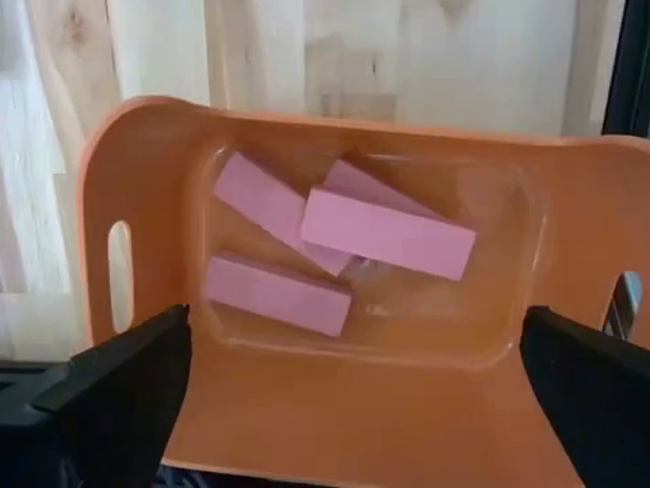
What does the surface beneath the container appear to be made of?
Light-coloured wood.
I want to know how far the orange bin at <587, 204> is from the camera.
approximately 0.183 meters
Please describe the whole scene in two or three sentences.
An orange bin with handle openings at its ends rests on a light wooden surface and holds four pink rectangular blocks. Three of the blocks are piled together, while the fourth lies nearer the gripper. Two black gripper fingers extend into view from the lower left and lower right.
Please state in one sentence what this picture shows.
The picture shows several pink rectangular blocks lying inside an orange bin, viewed from above between two black gripper fingers.
